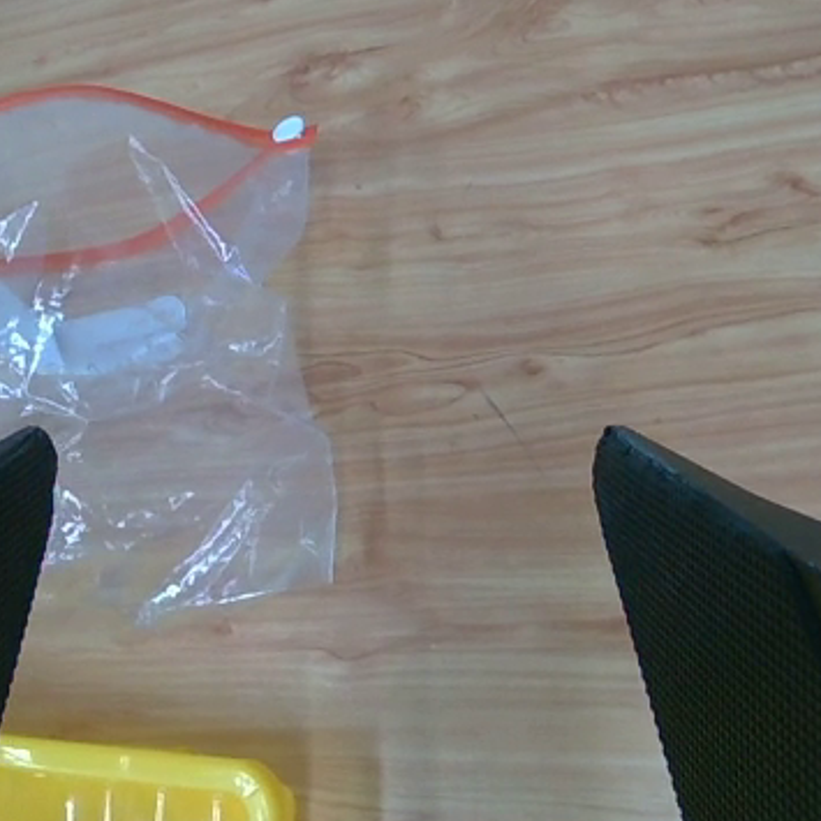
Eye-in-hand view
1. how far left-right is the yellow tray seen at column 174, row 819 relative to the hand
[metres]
Left 0.066 m.
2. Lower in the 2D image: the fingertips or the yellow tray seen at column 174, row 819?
The yellow tray seen at column 174, row 819.
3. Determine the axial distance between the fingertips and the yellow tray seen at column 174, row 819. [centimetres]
0.6 cm.
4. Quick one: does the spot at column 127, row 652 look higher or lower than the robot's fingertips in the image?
Lower.
